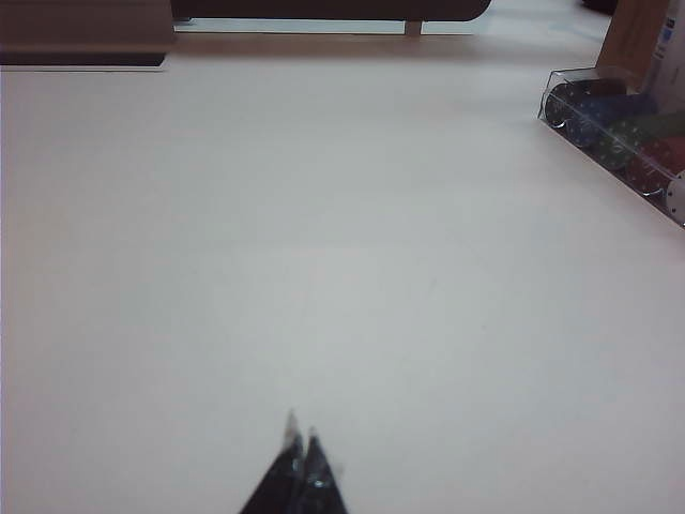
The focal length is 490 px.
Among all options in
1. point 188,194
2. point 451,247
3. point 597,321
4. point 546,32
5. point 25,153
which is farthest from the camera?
point 546,32

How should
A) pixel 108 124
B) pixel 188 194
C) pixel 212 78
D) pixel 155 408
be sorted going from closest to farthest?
pixel 155 408
pixel 188 194
pixel 108 124
pixel 212 78

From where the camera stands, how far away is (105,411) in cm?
22.4

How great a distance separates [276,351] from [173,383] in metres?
0.052

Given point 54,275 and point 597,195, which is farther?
point 597,195

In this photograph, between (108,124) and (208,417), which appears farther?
(108,124)

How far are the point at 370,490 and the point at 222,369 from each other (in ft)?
0.306

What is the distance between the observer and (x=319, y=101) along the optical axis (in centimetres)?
51.1

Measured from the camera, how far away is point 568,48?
67.0 cm

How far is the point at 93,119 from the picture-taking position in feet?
1.513

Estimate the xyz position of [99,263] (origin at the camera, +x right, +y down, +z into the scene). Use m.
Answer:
(-0.155, 0.005, 0.303)

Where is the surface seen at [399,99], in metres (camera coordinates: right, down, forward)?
(0.054, -0.167, 0.519)

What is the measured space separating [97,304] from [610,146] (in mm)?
397

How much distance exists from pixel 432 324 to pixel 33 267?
24.3 cm

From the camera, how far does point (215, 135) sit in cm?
44.3

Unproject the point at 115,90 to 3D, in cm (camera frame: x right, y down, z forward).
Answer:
(-24.6, -17.4, 51.6)

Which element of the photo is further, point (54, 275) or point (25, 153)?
point (25, 153)

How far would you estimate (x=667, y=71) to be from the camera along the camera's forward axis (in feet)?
1.383

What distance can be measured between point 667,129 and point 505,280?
0.211m

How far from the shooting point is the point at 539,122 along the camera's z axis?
19.02 inches

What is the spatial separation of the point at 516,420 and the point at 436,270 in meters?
0.107

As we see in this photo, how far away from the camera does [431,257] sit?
0.317m

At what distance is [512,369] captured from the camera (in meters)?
0.249
